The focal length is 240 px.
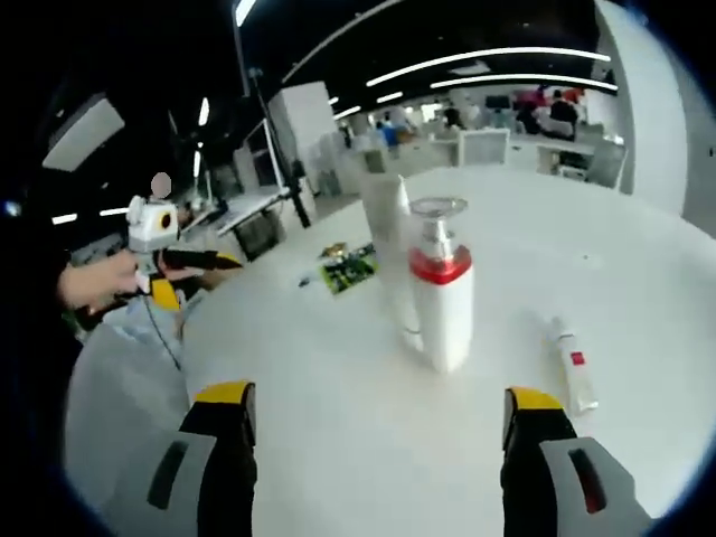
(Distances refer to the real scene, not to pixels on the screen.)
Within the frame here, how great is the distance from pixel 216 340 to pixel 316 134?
4487 millimetres

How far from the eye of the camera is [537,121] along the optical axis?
2367 millimetres

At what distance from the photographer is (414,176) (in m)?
0.946

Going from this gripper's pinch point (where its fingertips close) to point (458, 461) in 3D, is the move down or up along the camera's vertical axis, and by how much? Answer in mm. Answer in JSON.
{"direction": "down", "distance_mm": 94}

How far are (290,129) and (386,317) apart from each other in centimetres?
451.3

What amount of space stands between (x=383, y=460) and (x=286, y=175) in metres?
0.822

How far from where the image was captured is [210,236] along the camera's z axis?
1.499m

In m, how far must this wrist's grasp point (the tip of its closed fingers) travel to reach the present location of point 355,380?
0.129

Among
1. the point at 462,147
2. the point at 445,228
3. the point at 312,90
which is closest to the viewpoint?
the point at 445,228

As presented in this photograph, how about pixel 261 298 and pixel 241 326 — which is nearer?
pixel 241 326

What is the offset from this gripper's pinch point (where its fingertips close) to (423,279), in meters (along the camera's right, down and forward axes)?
(0.023, -0.056, 0.034)

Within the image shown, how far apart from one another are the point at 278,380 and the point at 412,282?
0.210 meters

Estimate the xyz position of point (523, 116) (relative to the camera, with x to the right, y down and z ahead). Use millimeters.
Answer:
(2431, -2654, 2585)

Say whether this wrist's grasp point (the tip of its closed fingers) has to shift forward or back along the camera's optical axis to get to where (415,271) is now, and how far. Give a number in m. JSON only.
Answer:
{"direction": "forward", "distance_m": 0.040}

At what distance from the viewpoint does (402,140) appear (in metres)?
2.635

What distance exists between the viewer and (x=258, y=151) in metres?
0.654

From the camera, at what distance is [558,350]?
7.45 inches

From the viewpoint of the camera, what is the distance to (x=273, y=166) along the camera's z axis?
0.612 m

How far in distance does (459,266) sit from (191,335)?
0.529 metres

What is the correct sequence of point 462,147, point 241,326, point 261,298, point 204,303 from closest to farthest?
1. point 241,326
2. point 261,298
3. point 204,303
4. point 462,147

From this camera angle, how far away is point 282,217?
1842 millimetres

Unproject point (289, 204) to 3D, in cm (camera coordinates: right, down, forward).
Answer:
(-68.8, -62.3, 178.9)

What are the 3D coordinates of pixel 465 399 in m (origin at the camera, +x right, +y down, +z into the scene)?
(0.086, 0.112, 0.189)

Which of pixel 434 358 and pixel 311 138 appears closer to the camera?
pixel 434 358

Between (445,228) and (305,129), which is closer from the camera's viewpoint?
(445,228)

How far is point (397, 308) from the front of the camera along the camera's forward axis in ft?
0.764

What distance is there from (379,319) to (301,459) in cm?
19.8
